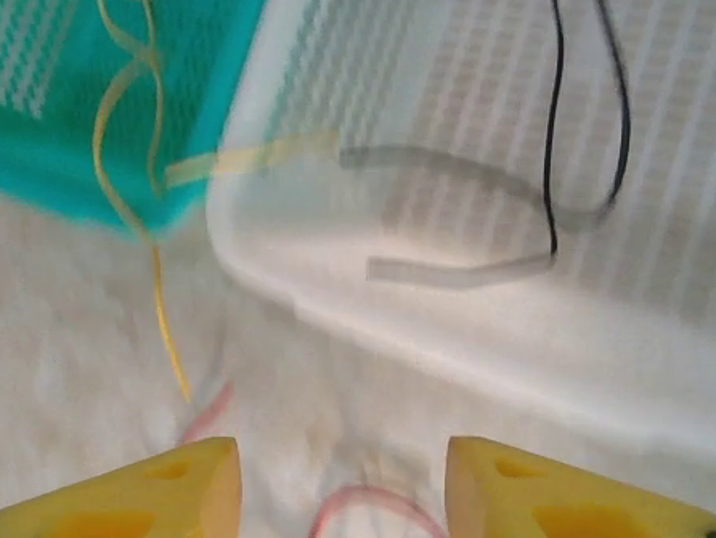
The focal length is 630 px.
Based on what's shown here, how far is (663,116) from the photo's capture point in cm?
31.2

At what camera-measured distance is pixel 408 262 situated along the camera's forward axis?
0.361 m

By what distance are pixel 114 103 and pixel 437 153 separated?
24.9cm

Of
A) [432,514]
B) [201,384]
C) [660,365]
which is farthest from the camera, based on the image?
[201,384]

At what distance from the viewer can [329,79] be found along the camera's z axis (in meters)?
0.319

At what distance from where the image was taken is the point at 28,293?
0.467 metres

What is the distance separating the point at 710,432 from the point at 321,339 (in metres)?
0.215

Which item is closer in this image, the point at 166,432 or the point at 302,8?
the point at 302,8

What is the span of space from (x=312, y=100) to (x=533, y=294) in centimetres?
15.2

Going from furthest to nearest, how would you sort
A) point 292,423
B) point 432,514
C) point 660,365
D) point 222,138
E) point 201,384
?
point 201,384
point 292,423
point 432,514
point 660,365
point 222,138

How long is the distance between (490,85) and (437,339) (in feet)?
0.554

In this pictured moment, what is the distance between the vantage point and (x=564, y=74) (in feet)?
1.089

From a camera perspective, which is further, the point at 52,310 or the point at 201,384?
the point at 52,310

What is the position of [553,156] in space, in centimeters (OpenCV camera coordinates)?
(10.2, -5.9, 32.9)

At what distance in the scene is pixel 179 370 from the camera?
41.0 centimetres

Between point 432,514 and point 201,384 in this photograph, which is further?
point 201,384

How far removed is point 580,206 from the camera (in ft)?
1.058

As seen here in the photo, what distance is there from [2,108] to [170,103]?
0.127 metres

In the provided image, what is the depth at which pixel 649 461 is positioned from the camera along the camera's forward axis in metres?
0.307

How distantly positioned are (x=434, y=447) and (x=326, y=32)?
0.223 meters

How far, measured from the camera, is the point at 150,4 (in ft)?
1.458

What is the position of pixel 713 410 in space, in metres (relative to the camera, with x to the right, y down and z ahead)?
(0.116, 0.046, 0.211)

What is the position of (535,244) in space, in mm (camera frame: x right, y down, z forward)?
(92, -13, 329)
